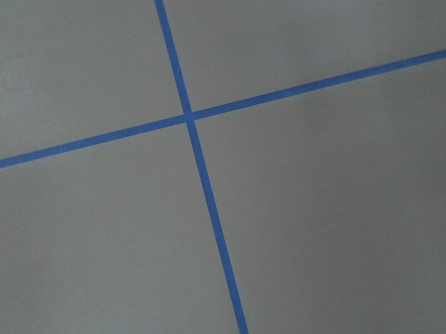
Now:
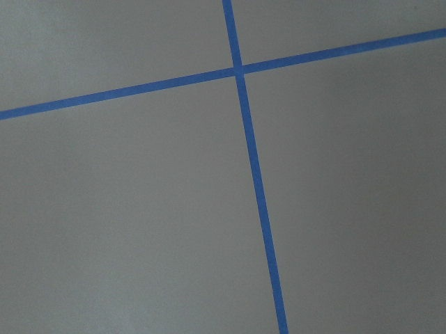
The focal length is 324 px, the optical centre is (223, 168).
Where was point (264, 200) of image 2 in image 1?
[223, 242]
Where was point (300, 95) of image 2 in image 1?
[249, 137]
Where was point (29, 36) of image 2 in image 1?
out of view
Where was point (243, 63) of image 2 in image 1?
[193, 110]
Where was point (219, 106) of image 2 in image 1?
[173, 152]
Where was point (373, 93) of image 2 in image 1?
[318, 130]
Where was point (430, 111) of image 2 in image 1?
[372, 143]
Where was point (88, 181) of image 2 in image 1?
[44, 237]
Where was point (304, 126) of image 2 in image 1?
[256, 166]
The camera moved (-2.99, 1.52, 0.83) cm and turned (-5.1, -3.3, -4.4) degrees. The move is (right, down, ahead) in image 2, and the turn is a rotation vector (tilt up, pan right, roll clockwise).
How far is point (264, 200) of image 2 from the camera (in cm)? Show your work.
Match in image 1: (223, 242)
Lens distortion: small
Without the rotation = (223, 242) rotated by (5.1, 3.3, 4.4) degrees = (237, 213)
Shift in x = 237 - 264 = -27 px
Pixels from centre = 237 - 223 = 14 px
Depth = (focal length * move right - pixels from centre * move ahead) / shift = (324 * (-2.99) - 14 * 0.83) / (-27) = (-968.76 - 11.62) / (-27) = -980.38 / (-27) = 36.3 cm
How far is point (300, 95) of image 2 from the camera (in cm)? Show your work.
Match in image 1: (249, 137)
Lens distortion: small
Without the rotation = (249, 137) rotated by (5.1, 3.3, 4.4) degrees = (272, 110)
Shift in x = 272 - 300 = -28 px
Pixels from centre = 272 - 223 = 49 px
Depth = (focal length * move right - pixels from centre * move ahead) / shift = (324 * (-2.99) - 49 * 0.83) / (-28) = (-968.76 - 40.67) / (-28) = -1009.43 / (-28) = 36.1 cm
